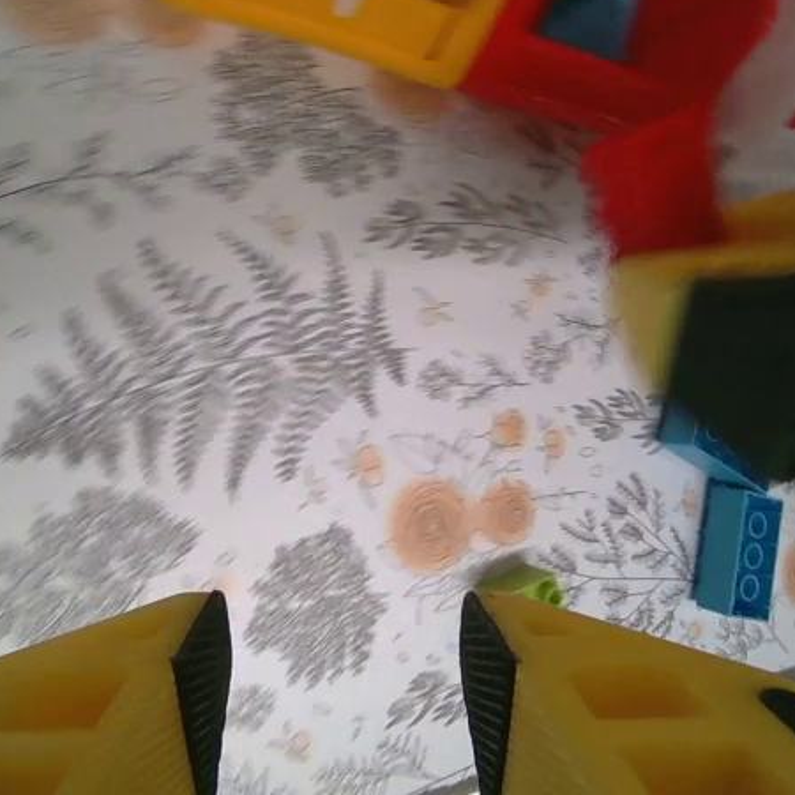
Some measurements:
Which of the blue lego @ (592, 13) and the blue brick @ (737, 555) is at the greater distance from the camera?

blue brick

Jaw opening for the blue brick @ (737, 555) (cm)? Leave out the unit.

3.8

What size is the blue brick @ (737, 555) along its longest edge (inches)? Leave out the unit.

2.5

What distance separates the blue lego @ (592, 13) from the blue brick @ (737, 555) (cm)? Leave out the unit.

26.8

